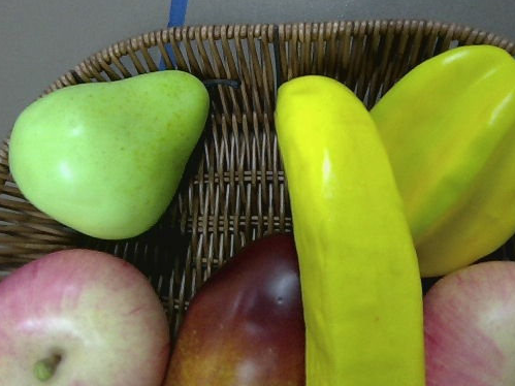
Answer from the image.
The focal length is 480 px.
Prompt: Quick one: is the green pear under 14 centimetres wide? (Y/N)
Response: Y

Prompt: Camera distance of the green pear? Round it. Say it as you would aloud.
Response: Nineteen centimetres

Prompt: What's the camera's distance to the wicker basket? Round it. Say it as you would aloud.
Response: Twenty-five centimetres

